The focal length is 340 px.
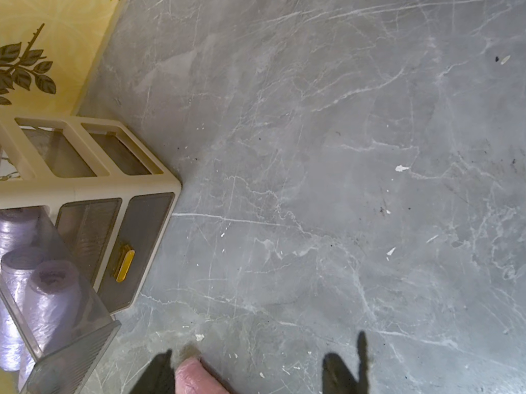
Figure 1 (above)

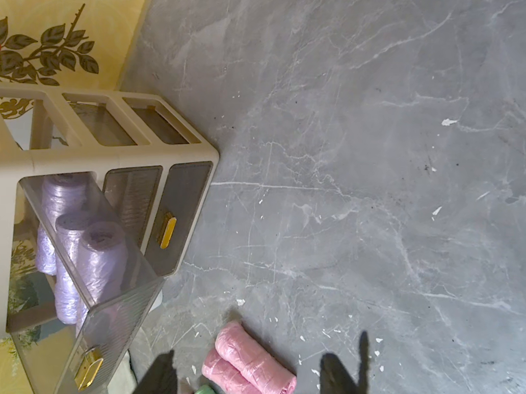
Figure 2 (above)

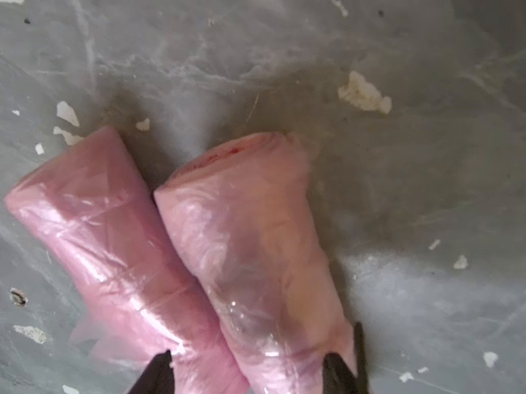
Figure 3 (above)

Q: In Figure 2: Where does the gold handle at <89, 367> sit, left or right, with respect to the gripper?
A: Left.
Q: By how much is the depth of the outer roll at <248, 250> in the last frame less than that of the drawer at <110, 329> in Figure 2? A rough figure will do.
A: 18 cm.
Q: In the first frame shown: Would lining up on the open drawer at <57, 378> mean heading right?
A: No.
